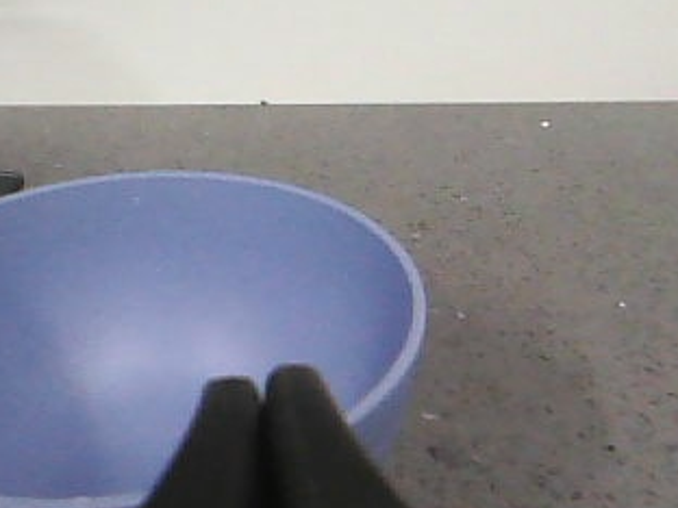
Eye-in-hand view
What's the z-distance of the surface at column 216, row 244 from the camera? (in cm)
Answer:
The surface at column 216, row 244 sits about 33.6 cm away.
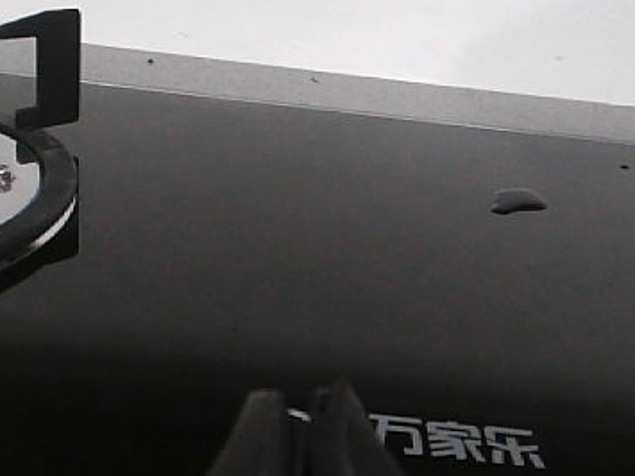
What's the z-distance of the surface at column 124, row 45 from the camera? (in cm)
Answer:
The surface at column 124, row 45 sits about 55.0 cm away.
